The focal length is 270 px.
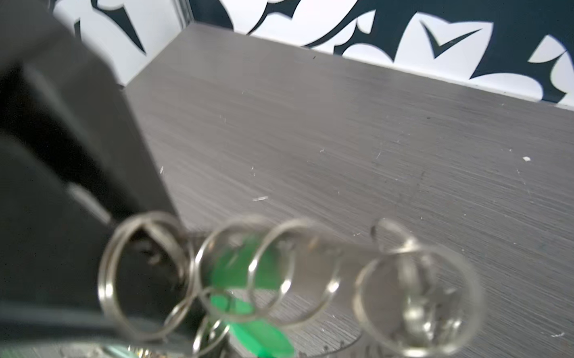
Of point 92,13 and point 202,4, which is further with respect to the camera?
point 202,4

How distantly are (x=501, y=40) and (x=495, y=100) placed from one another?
0.268ft

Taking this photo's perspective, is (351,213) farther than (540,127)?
No

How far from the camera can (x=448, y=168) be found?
427mm

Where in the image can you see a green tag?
(257,341)

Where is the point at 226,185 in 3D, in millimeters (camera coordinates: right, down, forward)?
(-99, 10, 424)

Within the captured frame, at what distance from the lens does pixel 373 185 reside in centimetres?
41.5

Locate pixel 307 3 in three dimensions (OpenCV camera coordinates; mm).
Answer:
(32, -321, 581)

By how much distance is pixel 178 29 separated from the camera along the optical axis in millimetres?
739

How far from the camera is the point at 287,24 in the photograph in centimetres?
62.7

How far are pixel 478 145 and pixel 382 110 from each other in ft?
0.456

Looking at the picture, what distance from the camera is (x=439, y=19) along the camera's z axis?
1.656 feet

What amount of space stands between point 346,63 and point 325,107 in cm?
11.9

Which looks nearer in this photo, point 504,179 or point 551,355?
point 551,355

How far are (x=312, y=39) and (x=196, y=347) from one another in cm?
64.3

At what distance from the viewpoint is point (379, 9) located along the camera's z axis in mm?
533

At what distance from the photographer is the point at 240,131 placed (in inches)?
19.12

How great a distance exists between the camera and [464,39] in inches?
19.95
